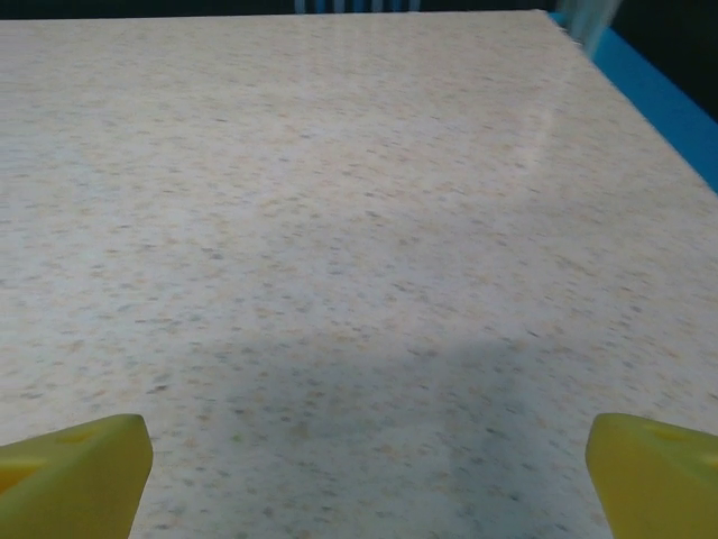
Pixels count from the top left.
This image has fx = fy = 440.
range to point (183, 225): 229mm
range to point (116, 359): 181mm
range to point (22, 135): 269mm
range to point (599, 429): 90mm
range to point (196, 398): 173mm
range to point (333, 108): 303mm
